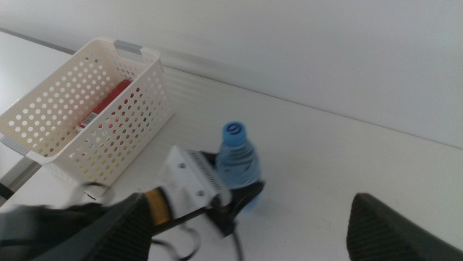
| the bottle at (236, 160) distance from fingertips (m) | 0.327 |
